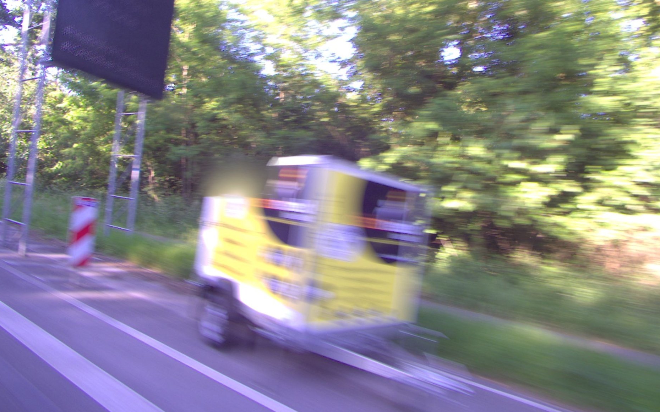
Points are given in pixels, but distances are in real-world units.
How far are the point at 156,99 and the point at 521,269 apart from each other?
389 inches

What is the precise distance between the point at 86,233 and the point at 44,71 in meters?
3.70

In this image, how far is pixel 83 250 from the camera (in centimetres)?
510

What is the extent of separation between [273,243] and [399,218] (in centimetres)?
130

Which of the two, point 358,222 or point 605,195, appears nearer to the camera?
point 358,222

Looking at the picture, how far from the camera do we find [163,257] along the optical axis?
6953 mm

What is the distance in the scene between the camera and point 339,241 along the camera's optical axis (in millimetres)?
3098

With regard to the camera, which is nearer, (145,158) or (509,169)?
(509,169)

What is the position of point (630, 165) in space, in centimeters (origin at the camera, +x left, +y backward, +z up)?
(-758, -894, 99)

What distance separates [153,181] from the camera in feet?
61.1

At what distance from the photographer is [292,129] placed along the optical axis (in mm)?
11555

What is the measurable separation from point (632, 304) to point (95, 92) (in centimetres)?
2071

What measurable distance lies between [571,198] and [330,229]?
10.2m

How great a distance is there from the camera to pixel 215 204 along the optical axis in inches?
176

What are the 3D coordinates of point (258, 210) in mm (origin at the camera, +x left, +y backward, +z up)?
(726, -3526, -43)

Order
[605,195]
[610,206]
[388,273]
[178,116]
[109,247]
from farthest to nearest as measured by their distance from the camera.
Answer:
[178,116]
[610,206]
[605,195]
[109,247]
[388,273]

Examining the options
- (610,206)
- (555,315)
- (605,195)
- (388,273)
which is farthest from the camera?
(610,206)

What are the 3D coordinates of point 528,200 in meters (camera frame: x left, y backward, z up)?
(-4.53, -8.05, 0.12)

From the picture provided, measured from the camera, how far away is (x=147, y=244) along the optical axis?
7.48 meters

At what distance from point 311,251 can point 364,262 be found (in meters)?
0.64

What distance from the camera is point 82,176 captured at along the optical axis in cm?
2406

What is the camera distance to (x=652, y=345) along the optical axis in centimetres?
606

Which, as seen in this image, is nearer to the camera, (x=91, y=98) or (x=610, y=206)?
(x=610, y=206)
